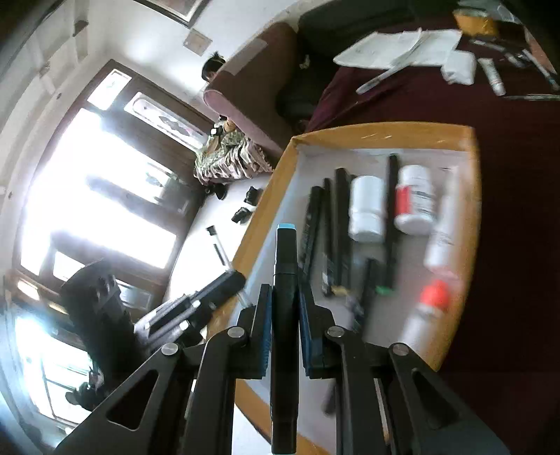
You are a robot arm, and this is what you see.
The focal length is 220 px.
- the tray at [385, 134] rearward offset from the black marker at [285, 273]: 6.3 cm
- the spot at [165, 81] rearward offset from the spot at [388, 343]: 189.9 cm
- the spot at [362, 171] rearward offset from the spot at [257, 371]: 15.9 cm
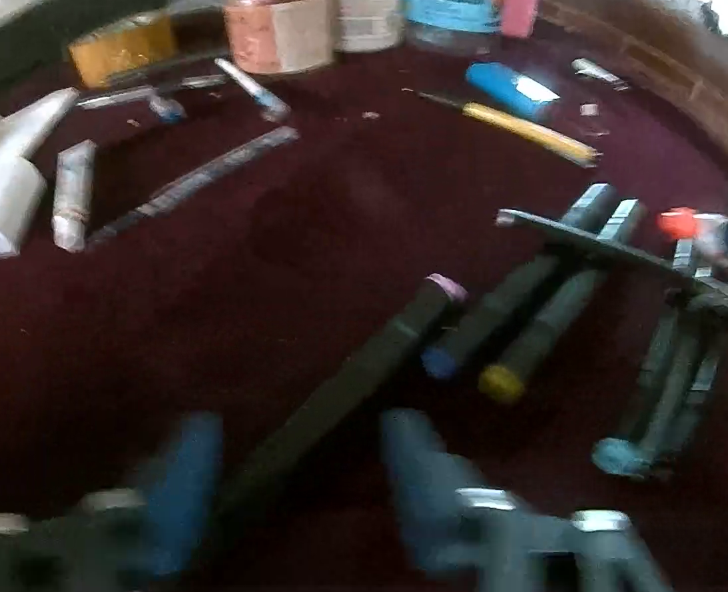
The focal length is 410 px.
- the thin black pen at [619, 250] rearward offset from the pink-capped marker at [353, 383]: 2.7 cm
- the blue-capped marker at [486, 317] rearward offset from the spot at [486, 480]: 2.4 cm
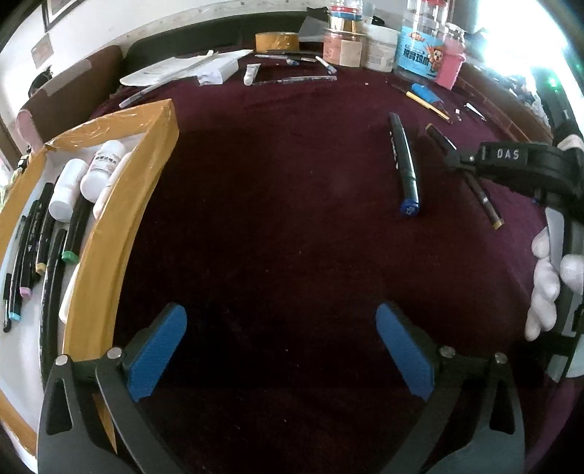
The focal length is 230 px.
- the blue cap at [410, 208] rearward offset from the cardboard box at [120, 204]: 2.5 cm
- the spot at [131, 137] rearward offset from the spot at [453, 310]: 8.7 cm
